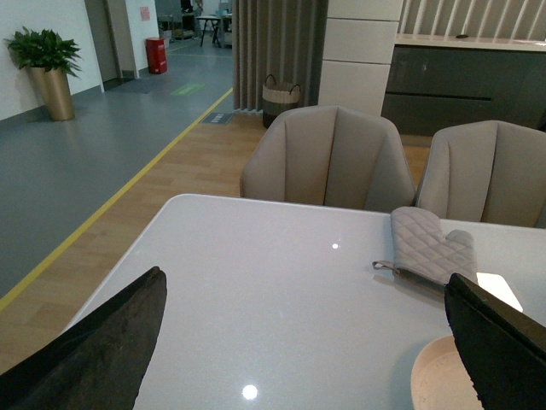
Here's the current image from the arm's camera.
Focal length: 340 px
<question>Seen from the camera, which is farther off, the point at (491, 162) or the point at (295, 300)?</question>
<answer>the point at (491, 162)</answer>
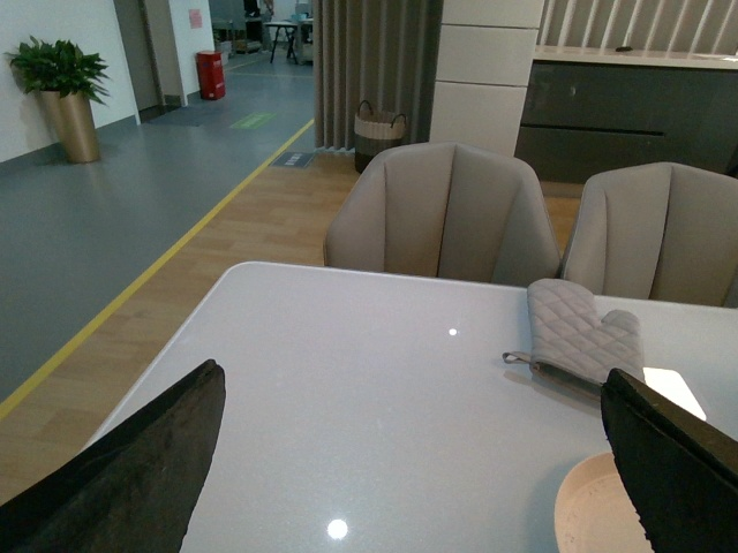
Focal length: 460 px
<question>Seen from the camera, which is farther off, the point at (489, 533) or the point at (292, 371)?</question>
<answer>the point at (292, 371)</answer>
